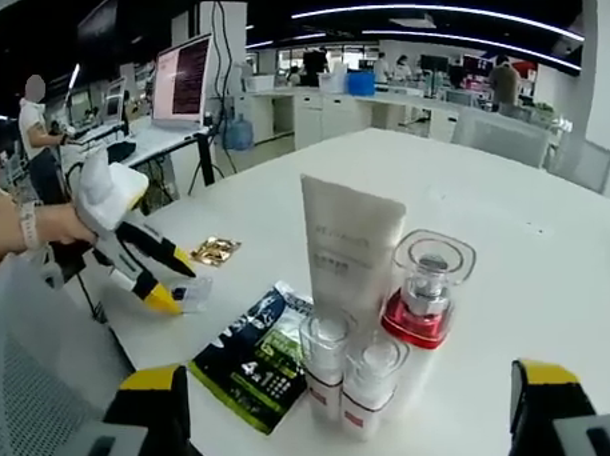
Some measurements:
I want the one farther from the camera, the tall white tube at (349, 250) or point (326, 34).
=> point (326, 34)
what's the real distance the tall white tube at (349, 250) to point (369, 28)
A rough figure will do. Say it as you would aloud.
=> six hundred forty centimetres
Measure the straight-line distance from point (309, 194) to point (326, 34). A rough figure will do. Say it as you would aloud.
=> six hundred thirty-nine centimetres
